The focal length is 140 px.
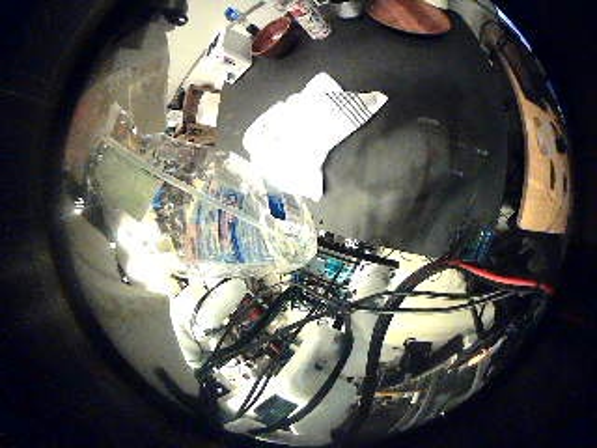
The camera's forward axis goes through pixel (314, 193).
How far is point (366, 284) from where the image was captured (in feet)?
1.257

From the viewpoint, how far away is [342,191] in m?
0.356

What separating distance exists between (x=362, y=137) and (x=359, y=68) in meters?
0.199

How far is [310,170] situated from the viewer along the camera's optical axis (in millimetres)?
350

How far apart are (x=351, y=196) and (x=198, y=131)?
1.498 meters

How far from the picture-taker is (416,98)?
245 mm

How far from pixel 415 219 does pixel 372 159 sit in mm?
175

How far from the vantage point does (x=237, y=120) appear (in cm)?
51.6

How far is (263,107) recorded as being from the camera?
0.441 meters

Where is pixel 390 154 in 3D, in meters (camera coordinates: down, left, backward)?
(-0.079, -0.168, -0.294)

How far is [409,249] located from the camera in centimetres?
29.3

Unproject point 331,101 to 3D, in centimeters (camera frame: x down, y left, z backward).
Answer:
(-19.5, -3.1, -28.4)

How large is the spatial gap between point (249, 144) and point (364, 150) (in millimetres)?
323

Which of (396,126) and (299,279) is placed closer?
(396,126)

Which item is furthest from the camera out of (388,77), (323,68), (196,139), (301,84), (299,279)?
(196,139)

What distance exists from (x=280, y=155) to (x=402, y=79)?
37.5 cm

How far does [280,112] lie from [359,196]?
29.7 cm

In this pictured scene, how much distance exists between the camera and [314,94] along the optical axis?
0.290 m

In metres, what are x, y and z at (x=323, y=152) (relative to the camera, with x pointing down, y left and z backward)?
(-0.088, -0.015, -0.335)

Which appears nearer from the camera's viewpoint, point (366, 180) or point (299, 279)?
point (366, 180)

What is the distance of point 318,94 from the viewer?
28.6cm

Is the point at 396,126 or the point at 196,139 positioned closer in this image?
the point at 396,126

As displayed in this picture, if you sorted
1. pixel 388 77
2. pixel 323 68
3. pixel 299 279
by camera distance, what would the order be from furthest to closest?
pixel 299 279
pixel 323 68
pixel 388 77
